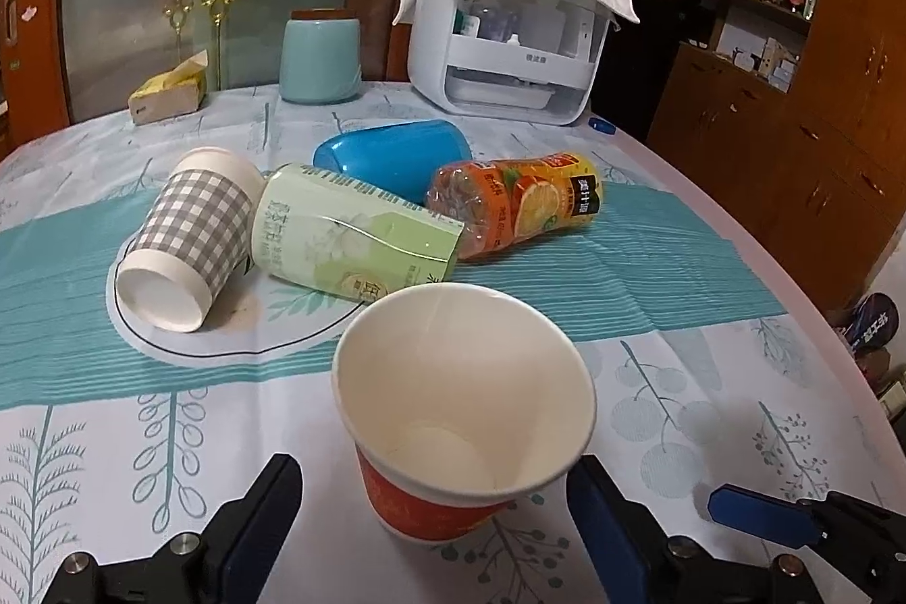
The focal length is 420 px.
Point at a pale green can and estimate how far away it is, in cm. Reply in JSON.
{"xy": [351, 233], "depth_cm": 18.7}
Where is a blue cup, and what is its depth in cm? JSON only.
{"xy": [395, 156], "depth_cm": 25.6}
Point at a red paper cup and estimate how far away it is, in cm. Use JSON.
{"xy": [459, 416], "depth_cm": 15.2}
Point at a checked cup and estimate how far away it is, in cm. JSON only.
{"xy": [196, 240], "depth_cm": 17.1}
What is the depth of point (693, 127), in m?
1.494
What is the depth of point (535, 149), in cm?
44.8
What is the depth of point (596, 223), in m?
0.339
